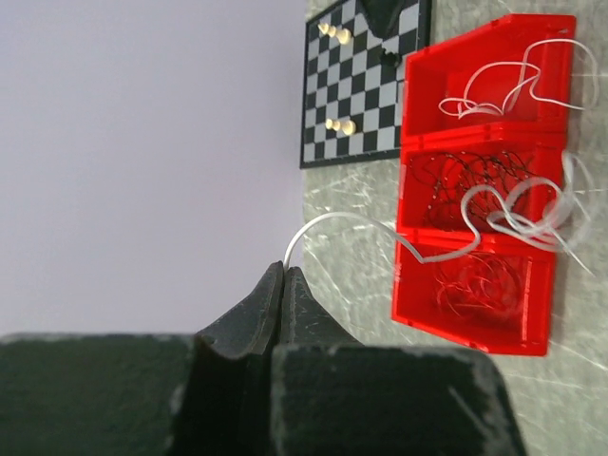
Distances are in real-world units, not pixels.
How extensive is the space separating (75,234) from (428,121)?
57.5 centimetres

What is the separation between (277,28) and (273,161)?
287 mm

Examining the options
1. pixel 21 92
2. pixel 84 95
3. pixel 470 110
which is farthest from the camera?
pixel 84 95

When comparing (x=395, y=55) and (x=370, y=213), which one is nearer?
(x=395, y=55)

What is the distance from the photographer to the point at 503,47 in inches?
17.12

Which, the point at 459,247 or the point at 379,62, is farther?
the point at 379,62

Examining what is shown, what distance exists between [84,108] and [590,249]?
73.1 cm

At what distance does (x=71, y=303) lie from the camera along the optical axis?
0.601 meters

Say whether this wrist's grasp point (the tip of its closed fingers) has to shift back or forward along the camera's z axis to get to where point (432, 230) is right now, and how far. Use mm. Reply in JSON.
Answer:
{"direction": "forward", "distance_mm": 312}

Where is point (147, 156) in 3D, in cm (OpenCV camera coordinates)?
(-27.6, -13.2, 65.9)

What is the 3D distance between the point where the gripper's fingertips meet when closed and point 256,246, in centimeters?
63.8

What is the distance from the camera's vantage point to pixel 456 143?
43.6cm

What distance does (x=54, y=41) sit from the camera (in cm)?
57.9

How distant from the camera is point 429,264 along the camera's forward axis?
52.8 cm

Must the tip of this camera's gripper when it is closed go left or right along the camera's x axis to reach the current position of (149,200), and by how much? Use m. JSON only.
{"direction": "left", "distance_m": 0.268}

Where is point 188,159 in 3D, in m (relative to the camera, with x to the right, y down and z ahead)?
(-0.215, -0.134, 0.699)

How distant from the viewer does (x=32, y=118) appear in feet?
1.853

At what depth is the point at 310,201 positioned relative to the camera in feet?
2.667

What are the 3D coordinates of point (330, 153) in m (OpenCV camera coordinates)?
(0.053, -0.150, 0.725)

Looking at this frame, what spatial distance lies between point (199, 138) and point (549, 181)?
57.2cm

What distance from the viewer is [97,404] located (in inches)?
1.21

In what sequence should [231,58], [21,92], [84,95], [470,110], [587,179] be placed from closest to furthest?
[587,179], [470,110], [21,92], [84,95], [231,58]

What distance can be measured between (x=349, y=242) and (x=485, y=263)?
28.1cm

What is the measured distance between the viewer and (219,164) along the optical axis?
28.80 inches

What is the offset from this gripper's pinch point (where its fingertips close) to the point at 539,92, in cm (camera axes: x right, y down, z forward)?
(25.9, -16.5, 24.5)

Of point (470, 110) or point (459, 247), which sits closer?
point (459, 247)

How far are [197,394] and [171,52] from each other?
76.0cm
